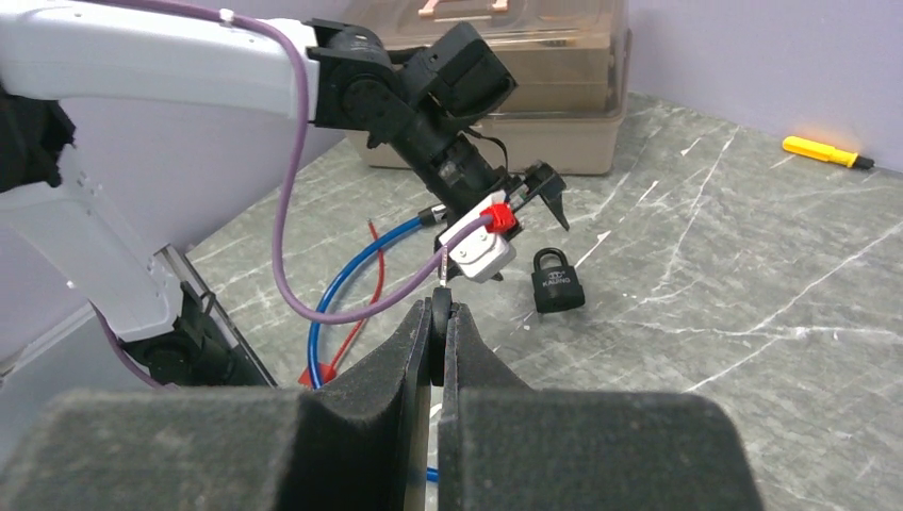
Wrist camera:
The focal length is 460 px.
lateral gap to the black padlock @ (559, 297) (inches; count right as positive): +4.7
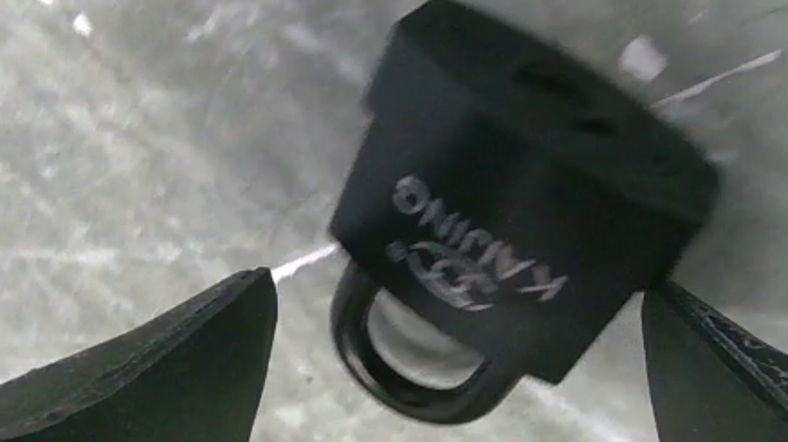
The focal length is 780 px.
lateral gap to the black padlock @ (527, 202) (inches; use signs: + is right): +0.5
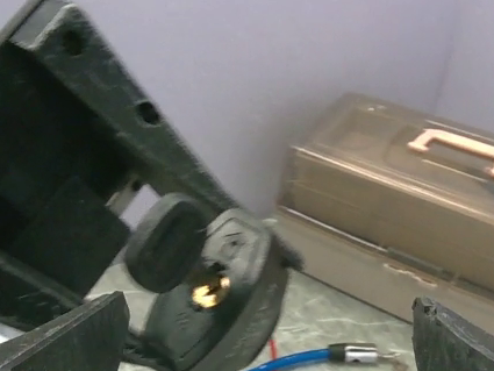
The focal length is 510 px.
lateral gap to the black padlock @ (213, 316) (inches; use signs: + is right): -0.7
